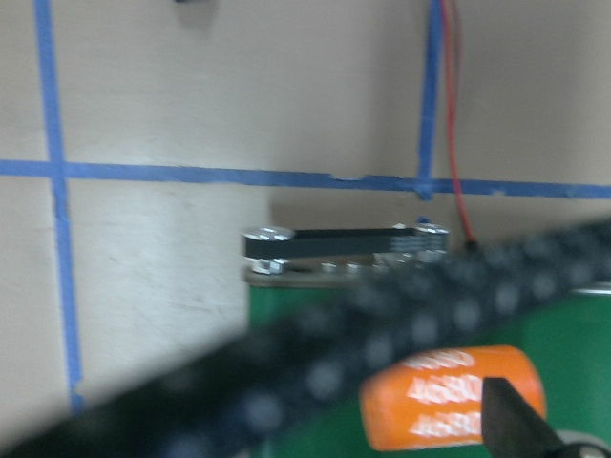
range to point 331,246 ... 240 millimeters
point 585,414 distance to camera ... 263 millimeters
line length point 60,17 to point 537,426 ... 313 millimeters
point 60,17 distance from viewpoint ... 265 millimeters
